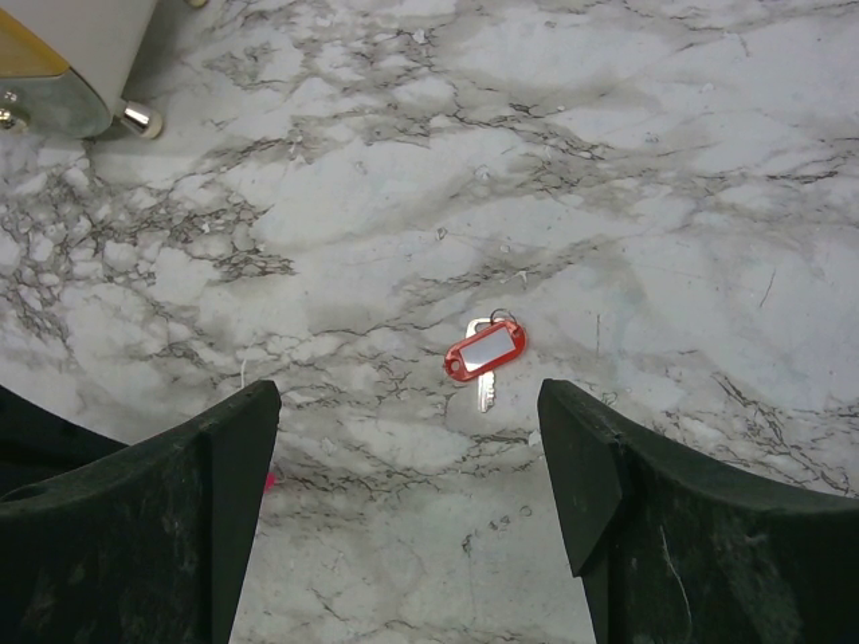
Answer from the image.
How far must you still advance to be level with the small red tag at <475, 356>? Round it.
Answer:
9 centimeters
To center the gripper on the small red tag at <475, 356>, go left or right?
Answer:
right
